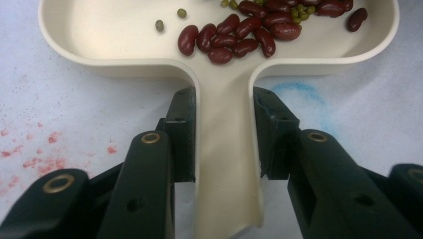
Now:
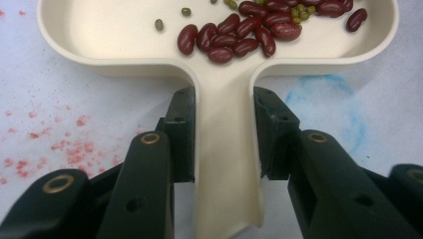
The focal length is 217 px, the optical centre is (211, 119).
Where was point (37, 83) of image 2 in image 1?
[9, 100]
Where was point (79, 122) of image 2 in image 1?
[51, 139]
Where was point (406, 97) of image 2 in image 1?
[380, 104]
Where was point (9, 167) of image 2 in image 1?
out of view
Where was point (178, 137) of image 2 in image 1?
on the gripper
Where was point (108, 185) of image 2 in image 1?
on the gripper
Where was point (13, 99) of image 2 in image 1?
out of view
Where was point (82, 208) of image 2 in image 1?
on the gripper
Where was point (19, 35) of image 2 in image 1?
out of view
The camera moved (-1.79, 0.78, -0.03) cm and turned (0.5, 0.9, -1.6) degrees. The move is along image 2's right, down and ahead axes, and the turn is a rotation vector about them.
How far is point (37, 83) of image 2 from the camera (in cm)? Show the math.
Same point in image 1: (9, 100)
Lens distortion: small
Corrected for the turn = (9, 100) rotated by (-0.5, -0.9, 1.6) degrees = (3, 96)
Disparity in x = 3 − 37 = -34 px
Pixels from centre = 3 − 211 = -208 px
Depth = (focal length × move right − pixels from centre × move ahead) / disparity = (217 × (-1.79) − (-208) × (-0.03)) / (-34) = (-388.43 − 6.24) / (-34) = -394.67 / (-34) = 11.6 cm
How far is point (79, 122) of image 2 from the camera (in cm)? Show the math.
Same point in image 1: (51, 139)
Lens distortion: small
Corrected for the turn = (51, 139) rotated by (-0.5, -0.9, 1.6) degrees = (45, 137)
Disparity in x = 45 − 79 = -34 px
Pixels from centre = 45 − 211 = -166 px
Depth = (focal length × move right − pixels from centre × move ahead) / disparity = (217 × (-1.79) − (-166) × (-0.03)) / (-34) = (-388.43 − 4.98) / (-34) = -393.41 / (-34) = 11.6 cm
